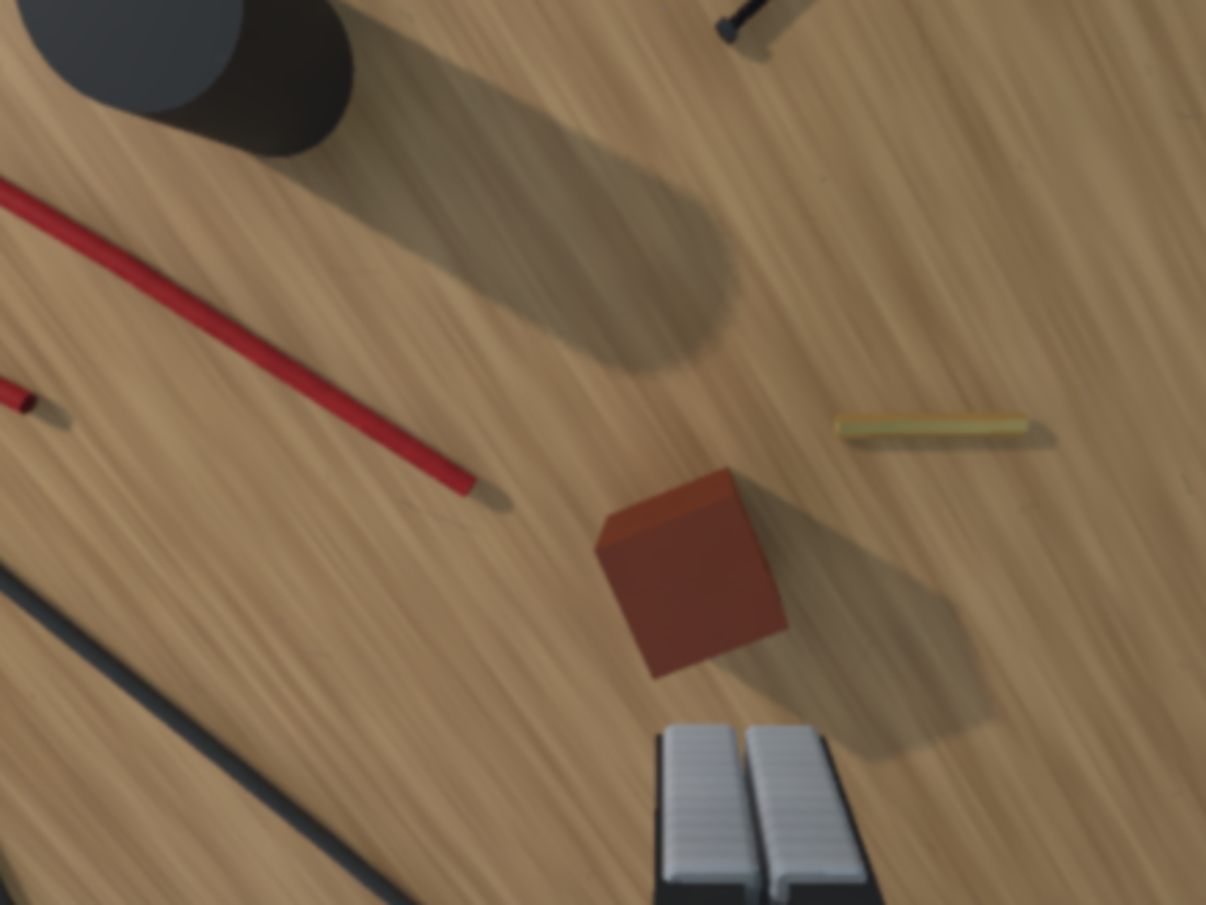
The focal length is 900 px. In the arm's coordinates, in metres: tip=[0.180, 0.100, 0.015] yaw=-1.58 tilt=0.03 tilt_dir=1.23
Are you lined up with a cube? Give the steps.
Cube: at (691, 575)
Where the gripper would land: (721, 642)
Offset right in the image: about -0.006 m
Offset up in the image: about 0.014 m
Image right, in the arm's axes = (cos(yaw), sin(yaw)) = (cos(-1.58), sin(-1.58)) = (-0.009, -1.000)
Image up, in the arm's axes = (-sin(yaw), cos(yaw)) = (1.000, -0.009)
Move = offset right * image right + offset up * image up = -0.006 * (-0.009, -1.000) + 0.014 * (1.000, -0.009) = (0.014, 0.006) m
Goal = tip + move = (0.180, 0.100) + (0.014, 0.006) = (0.194, 0.106) m
Length of the move = sqrt(0.014^2 + 0.006^2) = 0.015 m
Lined up (within 0.02 m)? 0.015 < 0.02, so yes
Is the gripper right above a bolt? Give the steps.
Bolt: at (752, 6)
Where the gripper would land: (721, 642)
Offset right in the image: about 0.004 m
Offset up in the image: about 0.116 m
Image right, in the arm's axes = (cos(yaw), sin(yaw)) = (cos(-1.58), sin(-1.58)) = (-0.009, -1.000)
Image up, in the arm's axes = (-sin(yaw), cos(yaw)) = (1.000, -0.009)
Move = offset right * image right + offset up * image up = 0.004 * (-0.009, -1.000) + 0.116 * (1.000, -0.009) = (0.116, -0.005) m
Goal = tip + move = (0.180, 0.100) + (0.116, -0.005) = (0.296, 0.095) m
Length of the move = sqrt(0.116^2 + (-0.005)^2) = 0.116 m
Lined up (within 0.02 m)? 0.116 >= 0.02, so no
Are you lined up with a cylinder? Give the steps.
Cylinder: at (178, 12)
Where the gripper would land: (721, 642)
Offset right in the image: about -0.083 m
Offset up in the image: about 0.104 m
Image right, in the arm's axes = (cos(yaw), sin(yaw)) = (cos(-1.58), sin(-1.58)) = (-0.009, -1.000)
Image up, in the arm's axes = (-sin(yaw), cos(yaw)) = (1.000, -0.009)
Move = offset right * image right + offset up * image up = -0.083 * (-0.009, -1.000) + 0.104 * (1.000, -0.009) = (0.105, 0.082) m
Goal = tip + move = (0.180, 0.100) + (0.105, 0.082) = (0.285, 0.182) m
Length of the move = sqrt(0.105^2 + 0.082^2) = 0.133 m
Lined up (within 0.02 m)? 0.133 >= 0.02, so no
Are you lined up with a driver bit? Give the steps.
Driver bit: at (928, 426)
Where the gripper would land: (721, 642)
Offset right in the image: about 0.043 m
Offset up in the image: about 0.039 m
Image right, in the arm's axes = (cos(yaw), sin(yaw)) = (cos(-1.58), sin(-1.58)) = (-0.009, -1.000)
Image up, in the arm's axes = (-sin(yaw), cos(yaw)) = (1.000, -0.009)
Move = offset right * image right + offset up * image up = 0.043 * (-0.009, -1.000) + 0.039 * (1.000, -0.009) = (0.039, -0.043) m
Goal = tip + move = (0.180, 0.100) + (0.039, -0.043) = (0.219, 0.057) m
Length of the move = sqrt(0.039^2 + (-0.043)^2) = 0.058 m
Lined up (within 0.02 m)? 0.058 >= 0.02, so no
